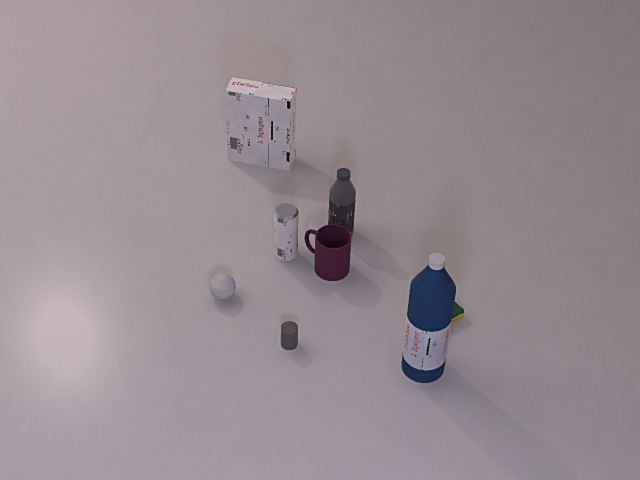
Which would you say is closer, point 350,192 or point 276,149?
point 350,192

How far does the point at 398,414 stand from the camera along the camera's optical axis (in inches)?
91.98

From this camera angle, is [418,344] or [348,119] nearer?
[418,344]

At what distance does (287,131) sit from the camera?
9.117ft

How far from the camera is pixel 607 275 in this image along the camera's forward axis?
263.2cm

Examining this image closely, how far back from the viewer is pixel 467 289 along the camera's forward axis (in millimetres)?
2589

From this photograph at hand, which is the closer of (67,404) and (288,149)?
(67,404)

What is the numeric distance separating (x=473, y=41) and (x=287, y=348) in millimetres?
1240

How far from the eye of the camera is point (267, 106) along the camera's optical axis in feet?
8.997

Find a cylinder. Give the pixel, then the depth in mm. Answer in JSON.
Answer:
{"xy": [289, 335], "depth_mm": 2418}

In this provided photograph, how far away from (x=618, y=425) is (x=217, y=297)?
86.4 cm

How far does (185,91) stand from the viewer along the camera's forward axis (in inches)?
121.29

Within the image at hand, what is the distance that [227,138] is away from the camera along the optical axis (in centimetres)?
283.8

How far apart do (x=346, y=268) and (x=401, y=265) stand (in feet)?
0.434

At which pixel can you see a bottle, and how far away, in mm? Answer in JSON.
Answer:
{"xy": [428, 322], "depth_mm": 2271}

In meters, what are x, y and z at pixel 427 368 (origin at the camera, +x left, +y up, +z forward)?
(-0.215, -0.256, 2.364)

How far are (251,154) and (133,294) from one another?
502mm

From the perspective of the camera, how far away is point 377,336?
248.3 cm

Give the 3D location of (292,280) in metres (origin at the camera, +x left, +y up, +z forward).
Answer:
(0.060, -0.089, 2.595)
